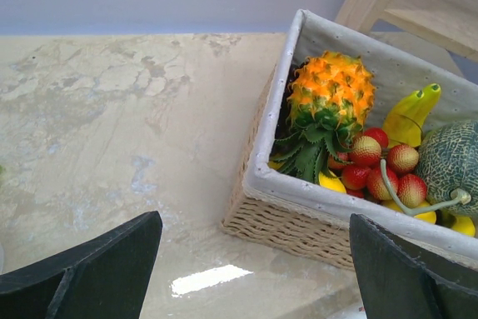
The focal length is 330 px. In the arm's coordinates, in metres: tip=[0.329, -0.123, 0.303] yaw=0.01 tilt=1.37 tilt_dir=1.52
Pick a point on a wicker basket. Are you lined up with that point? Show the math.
Wicker basket: at (275, 215)
Where the gripper would land, going straight down: (200, 302)
Offset right in the image ~ 0.067 m
Offset up in the image ~ 0.081 m
Image right, in the arm's axes = (cos(yaw), sin(yaw)) = (cos(0.01), sin(0.01)) = (1.000, 0.010)
Image up, in the arm's axes = (-sin(yaw), cos(yaw)) = (-0.010, 1.000)
Move = offset right * image right + offset up * image up = 0.067 * (1.000, 0.010) + 0.081 * (-0.010, 1.000) = (0.066, 0.082) m
Goal = tip + move = (0.329, -0.123) + (0.066, 0.082) = (0.395, -0.041) m
Distance to move = sqrt(0.066**2 + 0.082**2) = 0.105 m
Lined up (within 0.02 m)? 0.105 >= 0.02, so no
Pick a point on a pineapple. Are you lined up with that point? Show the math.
Pineapple: at (331, 90)
Where the gripper would land, going straight down: (200, 302)
Offset right in the image ~ 0.104 m
Offset up in the image ~ 0.192 m
Image right, in the arm's axes = (cos(yaw), sin(yaw)) = (cos(0.01), sin(0.01)) = (1.000, 0.010)
Image up, in the arm's axes = (-sin(yaw), cos(yaw)) = (-0.010, 1.000)
Move = offset right * image right + offset up * image up = 0.104 * (1.000, 0.010) + 0.192 * (-0.010, 1.000) = (0.102, 0.193) m
Goal = tip + move = (0.329, -0.123) + (0.102, 0.193) = (0.431, 0.070) m
Distance to move = sqrt(0.102**2 + 0.193**2) = 0.218 m
Lined up (within 0.02 m)? 0.218 >= 0.02, so no
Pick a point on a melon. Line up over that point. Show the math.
Melon: at (470, 165)
Where the gripper would land, going straight down: (200, 302)
Offset right in the image ~ 0.266 m
Offset up in the image ~ 0.124 m
Image right, in the arm's axes = (cos(yaw), sin(yaw)) = (cos(0.01), sin(0.01)) = (1.000, 0.010)
Image up, in the arm's axes = (-sin(yaw), cos(yaw)) = (-0.010, 1.000)
Move = offset right * image right + offset up * image up = 0.266 * (1.000, 0.010) + 0.124 * (-0.010, 1.000) = (0.265, 0.127) m
Goal = tip + move = (0.329, -0.123) + (0.265, 0.127) = (0.594, 0.004) m
Distance to move = sqrt(0.265**2 + 0.127**2) = 0.294 m
Lined up before the move (within 0.02 m)? 0.294 >= 0.02, so no
